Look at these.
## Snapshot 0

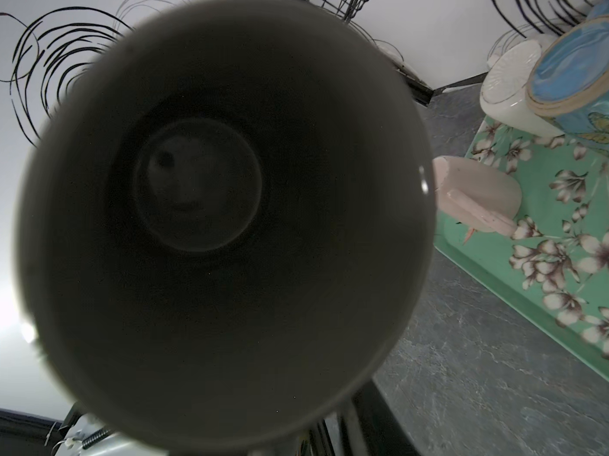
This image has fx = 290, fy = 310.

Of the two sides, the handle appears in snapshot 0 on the right.
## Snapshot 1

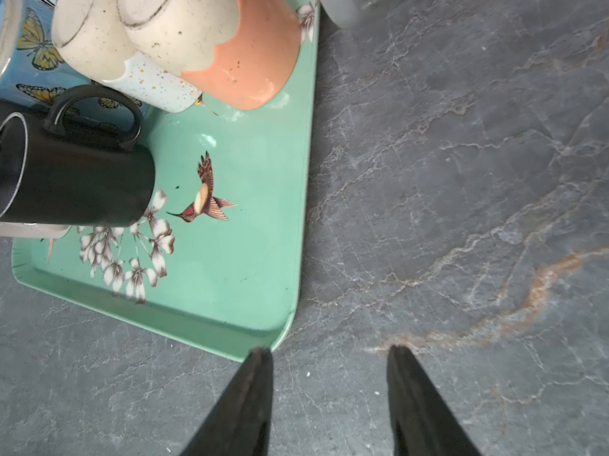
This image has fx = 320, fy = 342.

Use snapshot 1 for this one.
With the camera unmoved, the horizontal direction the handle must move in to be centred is right.
